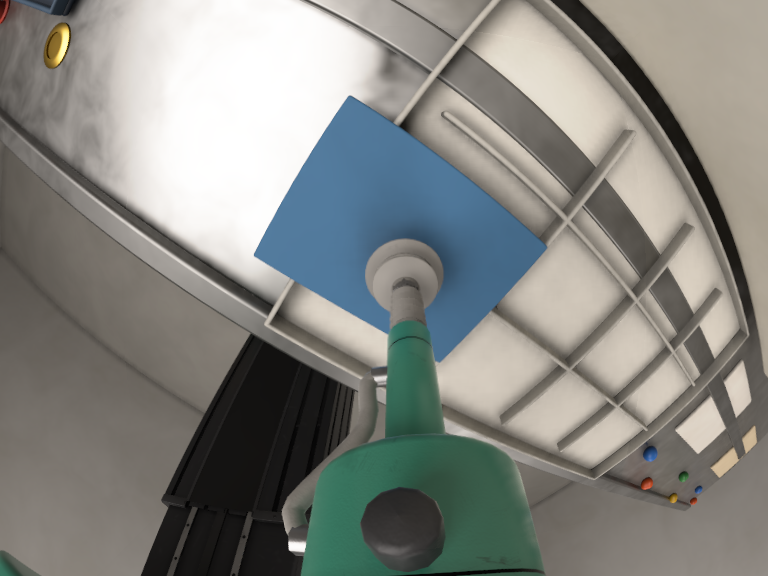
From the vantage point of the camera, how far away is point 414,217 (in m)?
0.199

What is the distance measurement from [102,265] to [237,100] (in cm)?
160.2

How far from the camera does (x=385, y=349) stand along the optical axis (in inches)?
10.61

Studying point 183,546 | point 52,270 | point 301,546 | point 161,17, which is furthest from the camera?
point 52,270

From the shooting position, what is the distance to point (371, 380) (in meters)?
0.114

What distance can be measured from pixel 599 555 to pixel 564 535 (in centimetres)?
34.4

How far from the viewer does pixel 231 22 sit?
0.534 feet

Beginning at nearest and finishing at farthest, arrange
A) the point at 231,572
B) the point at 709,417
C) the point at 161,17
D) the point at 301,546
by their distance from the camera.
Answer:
the point at 301,546 → the point at 161,17 → the point at 231,572 → the point at 709,417

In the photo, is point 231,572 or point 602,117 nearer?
point 602,117

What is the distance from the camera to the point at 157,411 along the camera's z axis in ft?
4.633

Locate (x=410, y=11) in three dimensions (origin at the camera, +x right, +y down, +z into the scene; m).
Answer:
(0.016, -0.168, 0.154)

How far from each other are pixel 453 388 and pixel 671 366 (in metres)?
0.273

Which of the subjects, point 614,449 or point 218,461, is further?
point 218,461

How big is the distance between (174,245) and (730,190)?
0.440m

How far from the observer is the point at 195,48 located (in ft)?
0.557

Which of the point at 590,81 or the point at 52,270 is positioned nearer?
the point at 590,81

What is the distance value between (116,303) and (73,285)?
1.188 ft

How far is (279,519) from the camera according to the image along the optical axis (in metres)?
0.358

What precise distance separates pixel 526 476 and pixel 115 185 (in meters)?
2.402

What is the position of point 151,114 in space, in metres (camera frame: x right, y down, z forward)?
(-0.181, -0.135, 0.191)

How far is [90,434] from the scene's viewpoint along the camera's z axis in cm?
104.8

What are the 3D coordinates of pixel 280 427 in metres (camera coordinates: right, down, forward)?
(-0.176, 0.237, 0.516)

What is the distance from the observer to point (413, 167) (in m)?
0.184
